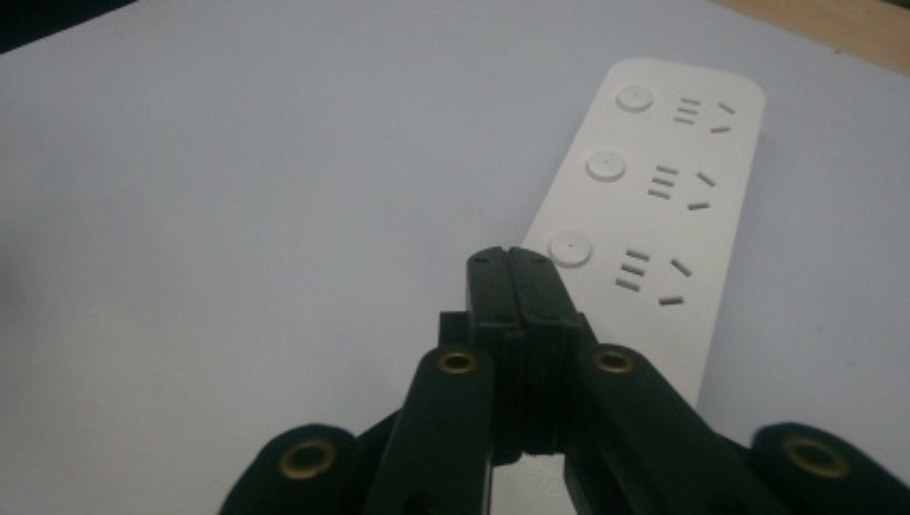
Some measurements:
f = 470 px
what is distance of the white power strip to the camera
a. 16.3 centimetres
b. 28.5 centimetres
a

